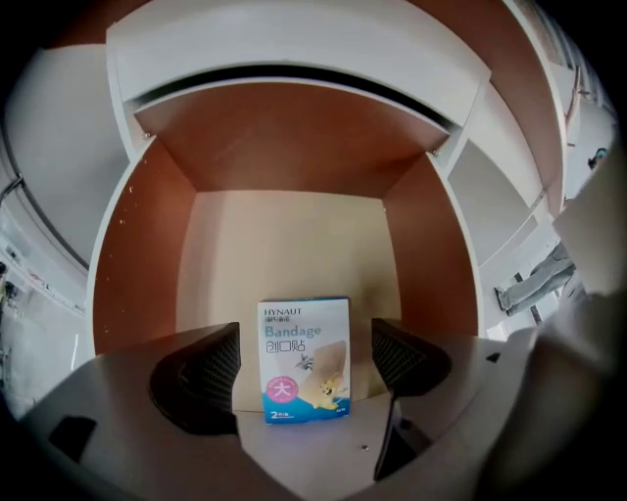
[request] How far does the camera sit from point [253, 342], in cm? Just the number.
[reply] 14
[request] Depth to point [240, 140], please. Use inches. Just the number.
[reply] 4
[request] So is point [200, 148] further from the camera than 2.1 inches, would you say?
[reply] Yes.
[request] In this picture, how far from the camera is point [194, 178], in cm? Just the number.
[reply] 15
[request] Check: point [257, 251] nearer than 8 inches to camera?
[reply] Yes.
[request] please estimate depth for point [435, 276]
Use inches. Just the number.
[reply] 5
